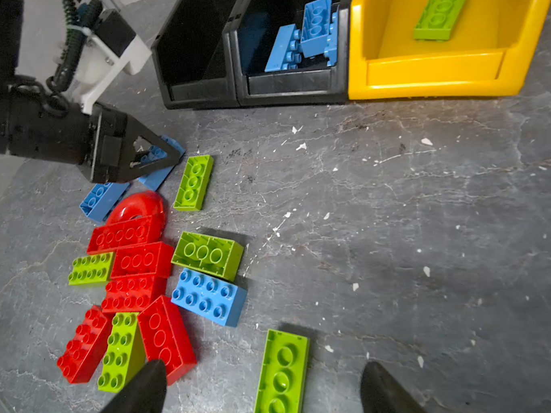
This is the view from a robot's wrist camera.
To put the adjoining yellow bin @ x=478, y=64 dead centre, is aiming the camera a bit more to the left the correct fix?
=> No
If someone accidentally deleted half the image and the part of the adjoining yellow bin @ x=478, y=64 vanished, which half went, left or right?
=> Right
